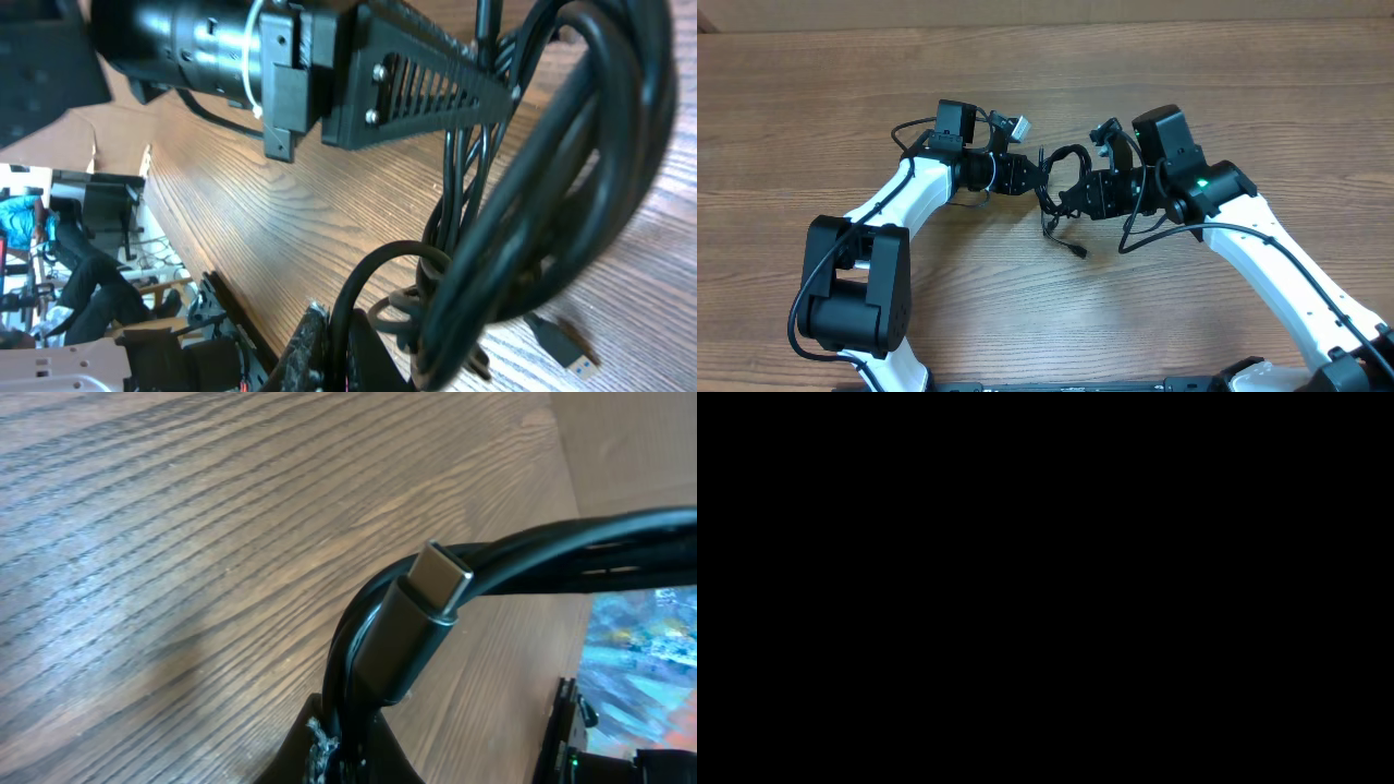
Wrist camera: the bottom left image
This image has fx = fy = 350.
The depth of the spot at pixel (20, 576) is 11.6cm.
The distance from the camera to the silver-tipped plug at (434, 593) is 7.0cm.
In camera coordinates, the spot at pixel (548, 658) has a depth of 50.5cm.
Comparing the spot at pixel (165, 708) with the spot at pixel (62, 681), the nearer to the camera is the spot at pixel (62, 681).
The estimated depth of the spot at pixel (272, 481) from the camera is 19.4cm.
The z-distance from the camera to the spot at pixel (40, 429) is 12.4cm.
